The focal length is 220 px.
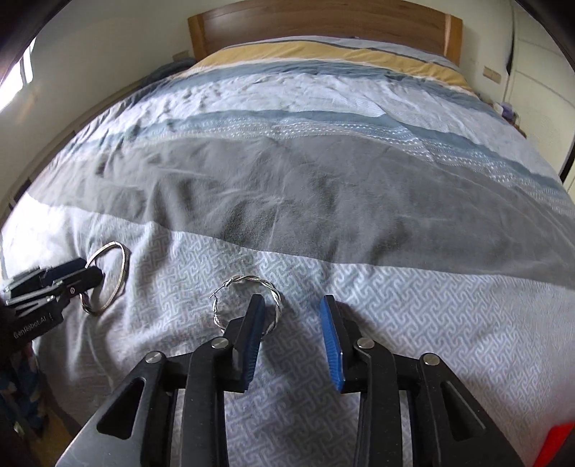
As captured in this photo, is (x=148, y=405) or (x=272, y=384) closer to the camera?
(x=148, y=405)

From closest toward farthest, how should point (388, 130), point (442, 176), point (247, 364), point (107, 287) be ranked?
point (247, 364) → point (107, 287) → point (442, 176) → point (388, 130)

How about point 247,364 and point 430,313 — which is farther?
point 430,313

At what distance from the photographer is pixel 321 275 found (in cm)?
12.2

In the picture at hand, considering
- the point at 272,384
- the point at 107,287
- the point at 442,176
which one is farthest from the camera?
the point at 442,176

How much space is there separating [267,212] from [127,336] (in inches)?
5.14

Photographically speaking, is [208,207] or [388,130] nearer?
[208,207]

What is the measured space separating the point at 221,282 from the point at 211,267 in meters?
0.014

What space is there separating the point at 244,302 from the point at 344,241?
0.227ft

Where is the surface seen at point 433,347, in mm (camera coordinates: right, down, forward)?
(73, 53, 89)

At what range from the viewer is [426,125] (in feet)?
0.839

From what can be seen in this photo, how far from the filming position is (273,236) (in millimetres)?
141

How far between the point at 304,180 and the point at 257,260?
80 mm

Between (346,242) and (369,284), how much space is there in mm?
31

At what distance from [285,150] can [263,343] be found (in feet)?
0.576

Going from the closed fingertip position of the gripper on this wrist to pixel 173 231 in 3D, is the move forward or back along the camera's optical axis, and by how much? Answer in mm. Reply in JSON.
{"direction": "forward", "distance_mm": 21}

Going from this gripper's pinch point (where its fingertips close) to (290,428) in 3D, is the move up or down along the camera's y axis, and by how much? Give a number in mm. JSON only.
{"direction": "down", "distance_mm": 48}

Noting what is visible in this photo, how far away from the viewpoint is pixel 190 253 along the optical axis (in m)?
0.138

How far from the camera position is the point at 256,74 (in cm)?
52.5

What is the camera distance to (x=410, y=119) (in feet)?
0.866

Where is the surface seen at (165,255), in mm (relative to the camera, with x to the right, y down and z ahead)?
(-91, 8, 139)

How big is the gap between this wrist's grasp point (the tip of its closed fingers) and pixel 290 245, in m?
0.037

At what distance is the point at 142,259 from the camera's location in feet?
0.448

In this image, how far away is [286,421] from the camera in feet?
0.257

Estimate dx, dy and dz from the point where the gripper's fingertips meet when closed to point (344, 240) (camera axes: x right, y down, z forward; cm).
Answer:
(3.1, -3.9, 0.5)

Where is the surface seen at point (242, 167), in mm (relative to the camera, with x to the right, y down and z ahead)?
(-47, -71, 192)

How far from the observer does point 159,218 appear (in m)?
0.159
